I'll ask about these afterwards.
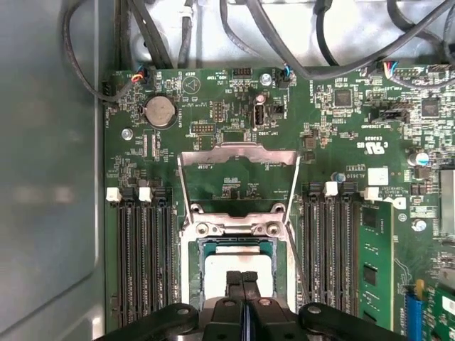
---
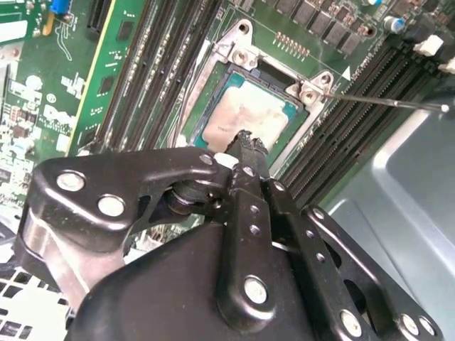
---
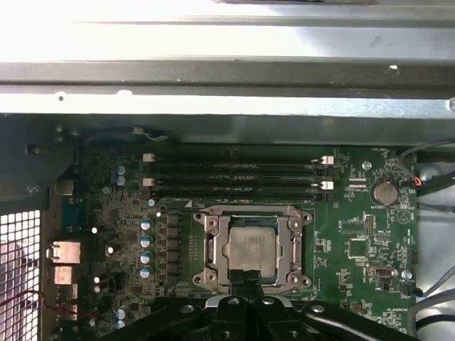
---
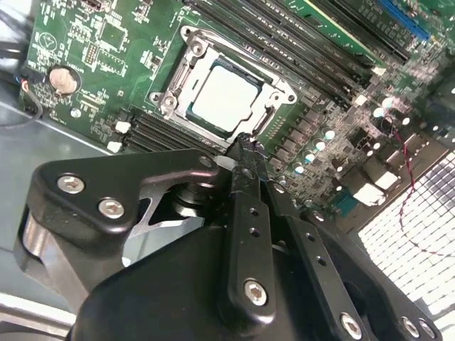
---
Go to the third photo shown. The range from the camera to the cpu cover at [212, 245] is 24 cm.
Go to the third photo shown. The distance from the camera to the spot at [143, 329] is 9 cm.
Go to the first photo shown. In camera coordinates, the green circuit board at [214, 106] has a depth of 19 cm.
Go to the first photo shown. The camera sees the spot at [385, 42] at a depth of 20 cm.
